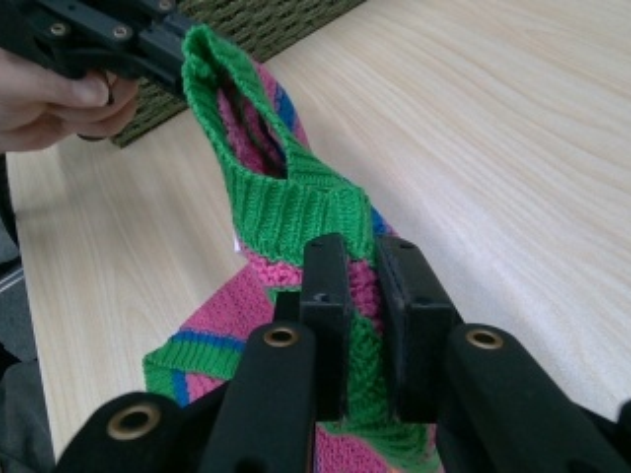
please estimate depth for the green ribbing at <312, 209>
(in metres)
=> 0.13 m, roughly.
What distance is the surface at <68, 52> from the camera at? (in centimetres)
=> That's 17 cm.
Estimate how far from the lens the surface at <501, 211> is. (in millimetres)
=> I'd estimate 247 mm.
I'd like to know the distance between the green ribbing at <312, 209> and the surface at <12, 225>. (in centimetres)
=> Best guess: 37 cm.
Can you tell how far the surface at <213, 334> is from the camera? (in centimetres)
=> 23 cm.
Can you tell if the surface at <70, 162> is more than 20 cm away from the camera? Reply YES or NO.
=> YES
